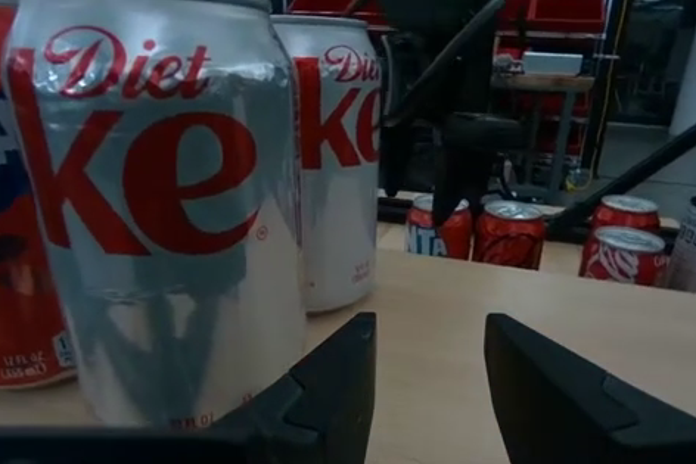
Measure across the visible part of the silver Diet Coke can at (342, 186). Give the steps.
Actual size ≈ 12.3 cm
Opposite edges: (323, 18), (356, 299)
Size in pixels = √((356 − 323)² + (299 − 18)²) = 283 px
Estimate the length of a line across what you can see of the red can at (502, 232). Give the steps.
Actual size ≈ 6.1 cm
Opposite edges: (476, 228), (543, 238)
Size in pixels = √((543 − 476)² + (238 − 228)²) = 68 px
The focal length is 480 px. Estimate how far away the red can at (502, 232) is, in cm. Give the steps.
Depth = focal length × actual size / size in pixels = 480 × 6.1 / 68 = 43.1 cm
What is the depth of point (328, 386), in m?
0.070
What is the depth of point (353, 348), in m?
0.085
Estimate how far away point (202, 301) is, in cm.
11.4
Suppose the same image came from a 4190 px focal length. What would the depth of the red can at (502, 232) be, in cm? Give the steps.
Depth = focal length × actual size / size in pixels = 4190 × 6.1 / 68 = 375.9 cm
